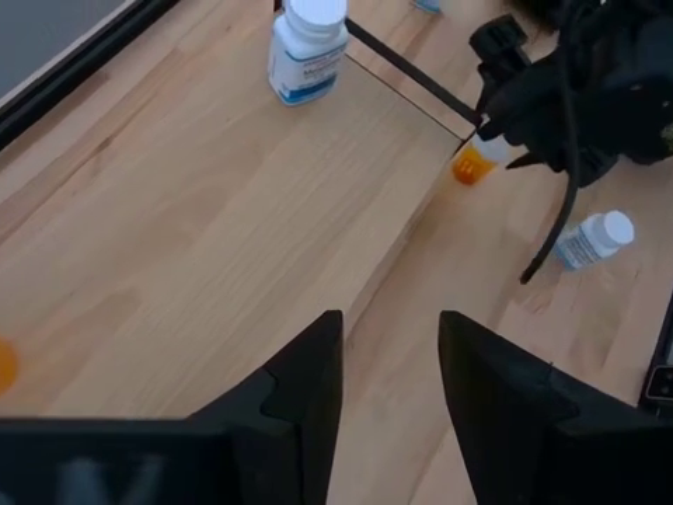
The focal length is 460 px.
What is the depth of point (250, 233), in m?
0.325
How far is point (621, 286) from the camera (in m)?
0.578
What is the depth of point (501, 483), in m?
0.073
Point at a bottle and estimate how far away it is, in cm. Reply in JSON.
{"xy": [310, 37], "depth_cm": 30.4}
